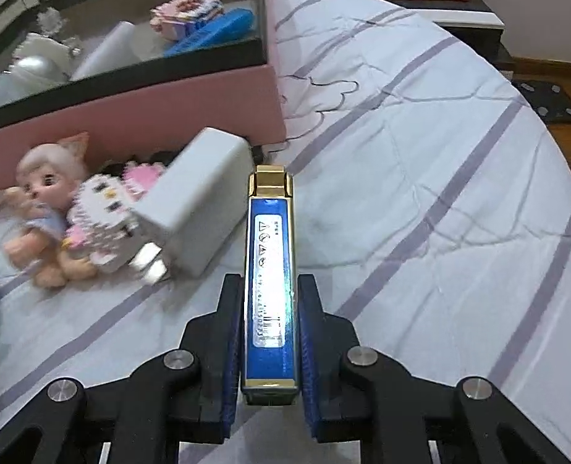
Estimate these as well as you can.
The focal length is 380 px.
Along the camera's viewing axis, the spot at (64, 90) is 15.7 centimetres out.
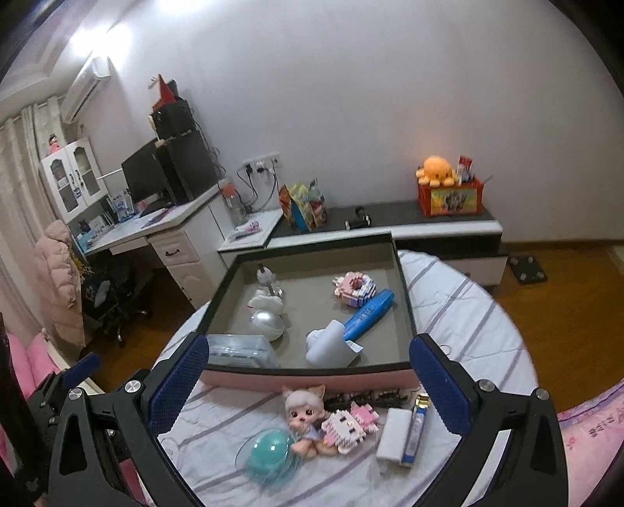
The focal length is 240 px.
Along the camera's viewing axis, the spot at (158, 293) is 193.7 centimetres out.
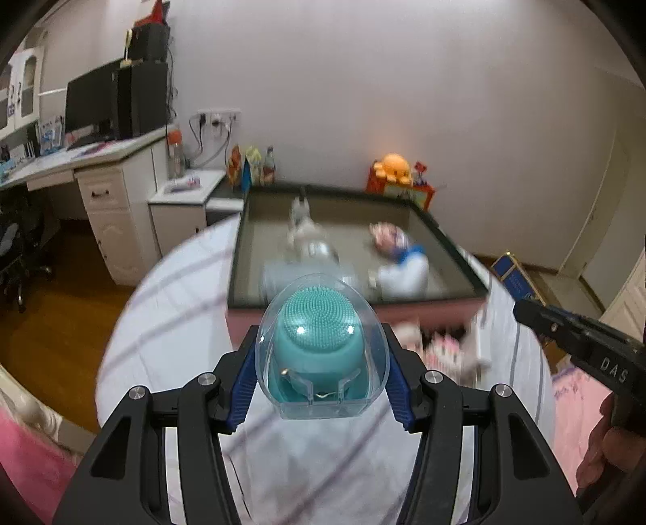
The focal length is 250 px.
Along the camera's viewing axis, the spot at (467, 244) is 166.8 centimetres out.
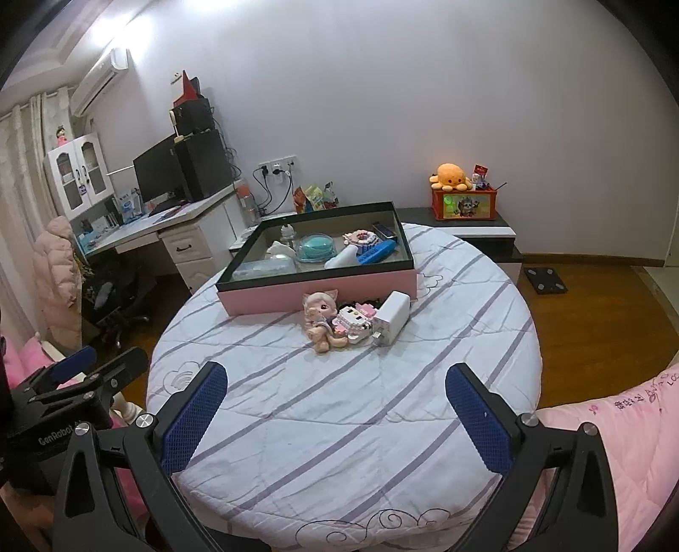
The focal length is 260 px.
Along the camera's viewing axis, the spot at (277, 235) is 54.3 centimetres out.
